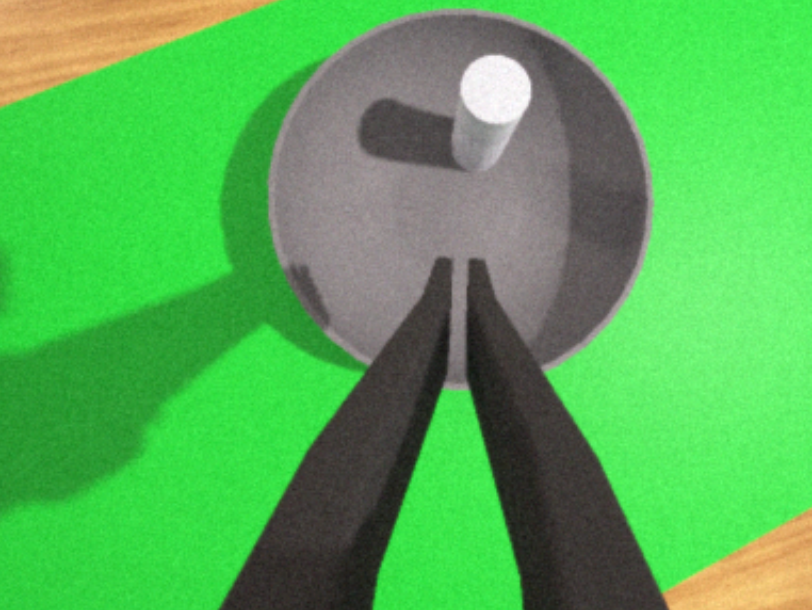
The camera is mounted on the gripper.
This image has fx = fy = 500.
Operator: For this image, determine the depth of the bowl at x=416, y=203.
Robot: approx. 27.4 cm
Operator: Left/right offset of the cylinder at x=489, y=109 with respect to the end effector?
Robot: 1.1 cm to the right
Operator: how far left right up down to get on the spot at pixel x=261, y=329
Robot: 10.6 cm to the left, then 6.8 cm down
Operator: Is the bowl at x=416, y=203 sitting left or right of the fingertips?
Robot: left
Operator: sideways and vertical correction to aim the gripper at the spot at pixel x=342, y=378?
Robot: 6.3 cm to the left, then 9.2 cm down
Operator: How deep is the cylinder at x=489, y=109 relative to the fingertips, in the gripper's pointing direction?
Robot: approx. 6.9 cm
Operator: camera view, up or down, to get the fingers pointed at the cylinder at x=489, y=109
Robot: up
